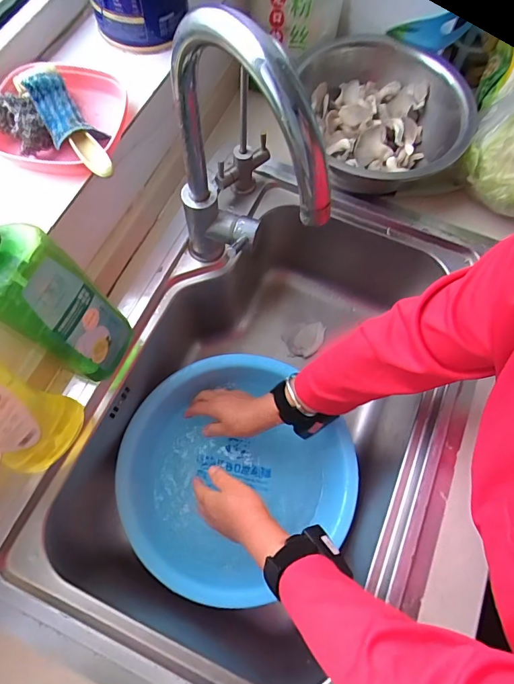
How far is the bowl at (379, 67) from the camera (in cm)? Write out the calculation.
Edges: (308, 94), (473, 94)
Real size ≈ 24.9 cm
Size in the image = 473 - 308 = 165 px
Focal length ≈ 400 px
Distance = focal length · real size / size in the image = 400 · 24.9 / 165 = 60.4 cm
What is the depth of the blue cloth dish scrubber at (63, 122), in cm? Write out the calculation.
Edges: (26, 70), (109, 177)
Real size ≈ 15.0 cm
Size in the image = √((109 - 26)² + (177 - 70)²) = 135 px
Distance = focal length · real size / size in the image = 400 · 15.0 / 135 = 44.4 cm
